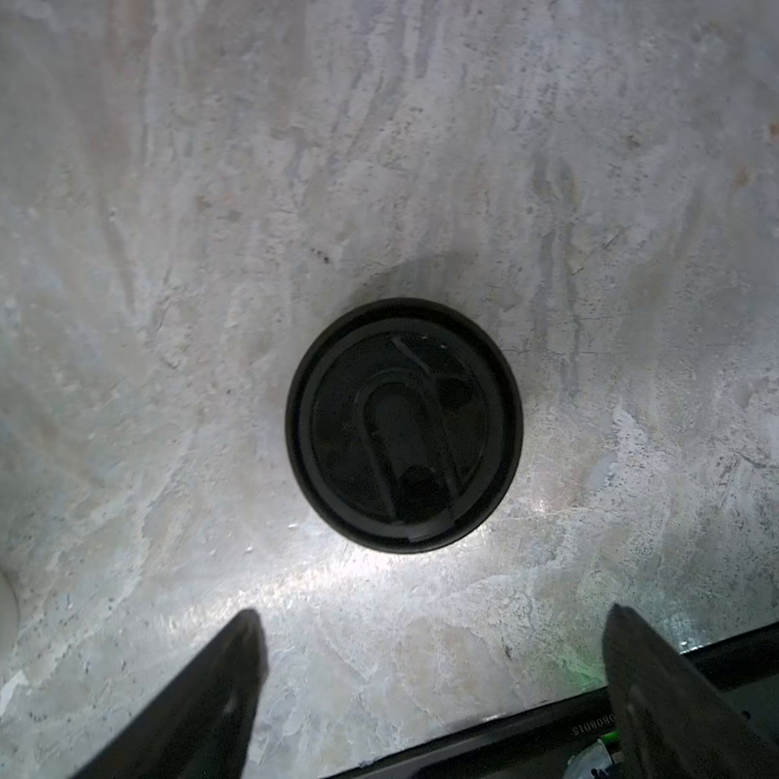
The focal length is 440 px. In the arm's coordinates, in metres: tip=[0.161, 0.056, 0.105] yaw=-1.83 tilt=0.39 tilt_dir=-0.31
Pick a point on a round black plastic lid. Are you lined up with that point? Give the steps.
Round black plastic lid: pixel (404, 415)
Where the gripper would land: (424, 529)
Offset right in the image: about -0.007 m
Offset up in the image: about 0.035 m
Image right, in the arm's axes = (cos(yaw), sin(yaw)) = (cos(-1.83), sin(-1.83)) = (-0.256, -0.967)
Image up, in the arm's axes = (-sin(yaw), cos(yaw)) = (0.967, -0.256)
Move = offset right * image right + offset up * image up = -0.007 * (-0.256, -0.967) + 0.035 * (0.967, -0.256) = (0.036, -0.002) m
New position = tip + move = (0.161, 0.056) + (0.036, -0.002) = (0.197, 0.054) m
Length of the move = sqrt(0.036^2 + (-0.002)^2) = 0.036 m
Lined up (within 0.02 m)? 0.036 >= 0.02, so no
